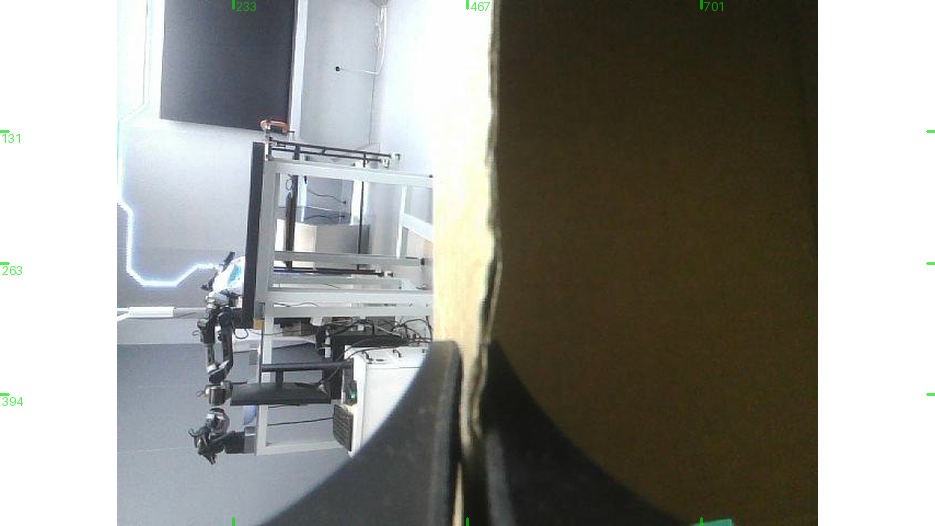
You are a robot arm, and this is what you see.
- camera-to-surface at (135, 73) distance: 407 cm
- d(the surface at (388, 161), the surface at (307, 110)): 87 cm
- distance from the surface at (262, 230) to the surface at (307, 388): 83 cm
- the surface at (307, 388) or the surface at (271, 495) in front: the surface at (307, 388)
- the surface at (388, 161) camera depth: 451 cm
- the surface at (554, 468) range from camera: 7 cm
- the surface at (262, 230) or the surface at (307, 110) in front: the surface at (262, 230)
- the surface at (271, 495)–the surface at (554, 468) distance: 367 cm
